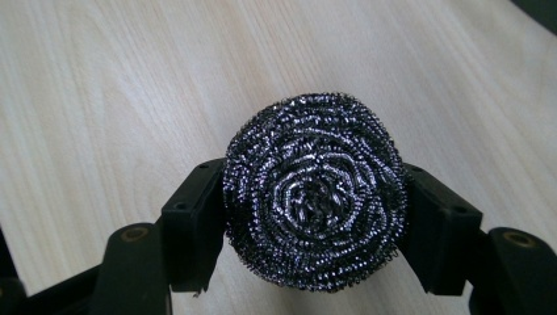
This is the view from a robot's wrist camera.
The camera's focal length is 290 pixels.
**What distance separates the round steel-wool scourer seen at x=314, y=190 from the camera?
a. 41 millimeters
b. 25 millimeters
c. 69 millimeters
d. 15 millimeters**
c

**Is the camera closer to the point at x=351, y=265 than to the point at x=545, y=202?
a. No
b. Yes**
b

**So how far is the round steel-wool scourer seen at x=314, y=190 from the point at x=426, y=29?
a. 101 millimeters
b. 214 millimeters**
a

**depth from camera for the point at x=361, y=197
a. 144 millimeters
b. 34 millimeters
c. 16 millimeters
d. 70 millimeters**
d

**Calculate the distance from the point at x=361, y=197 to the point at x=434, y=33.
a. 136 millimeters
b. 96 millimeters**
b

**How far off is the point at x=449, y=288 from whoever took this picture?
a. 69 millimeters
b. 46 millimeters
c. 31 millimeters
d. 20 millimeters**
a

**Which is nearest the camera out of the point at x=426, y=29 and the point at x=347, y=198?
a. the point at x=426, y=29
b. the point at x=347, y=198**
b

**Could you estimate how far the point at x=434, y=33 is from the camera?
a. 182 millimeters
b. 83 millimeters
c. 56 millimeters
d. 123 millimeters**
d

